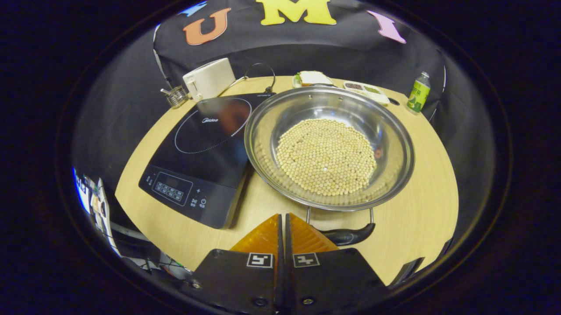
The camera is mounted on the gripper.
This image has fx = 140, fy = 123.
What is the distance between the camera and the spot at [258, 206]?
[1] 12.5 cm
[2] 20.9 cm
2
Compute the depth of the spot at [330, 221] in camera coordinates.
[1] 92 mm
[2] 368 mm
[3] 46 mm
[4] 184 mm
4
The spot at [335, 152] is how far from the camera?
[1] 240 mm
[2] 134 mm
1
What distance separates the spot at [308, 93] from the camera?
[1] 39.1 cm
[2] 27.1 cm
2
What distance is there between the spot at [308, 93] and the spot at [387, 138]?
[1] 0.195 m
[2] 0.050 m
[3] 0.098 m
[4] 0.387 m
1
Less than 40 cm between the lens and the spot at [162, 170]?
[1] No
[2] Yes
2
